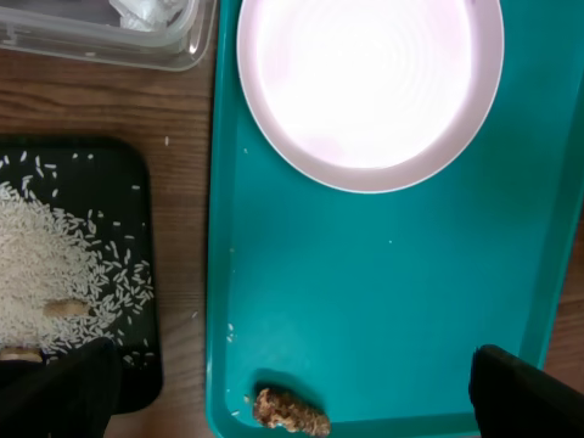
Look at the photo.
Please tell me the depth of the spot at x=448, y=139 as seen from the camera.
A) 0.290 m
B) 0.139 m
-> A
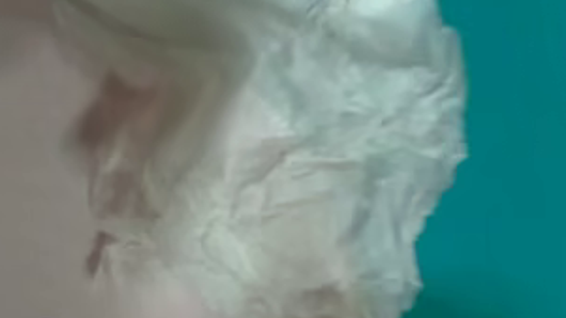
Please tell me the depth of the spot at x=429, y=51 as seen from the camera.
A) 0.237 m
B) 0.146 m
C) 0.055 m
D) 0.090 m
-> B
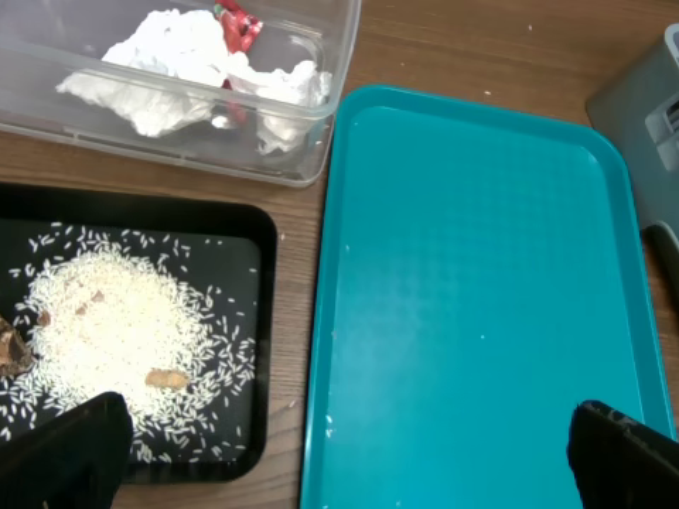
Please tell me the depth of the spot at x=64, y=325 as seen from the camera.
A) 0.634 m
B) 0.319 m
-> B
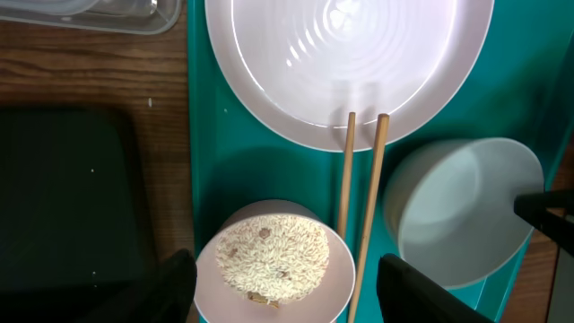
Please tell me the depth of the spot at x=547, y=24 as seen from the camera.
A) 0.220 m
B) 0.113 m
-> A
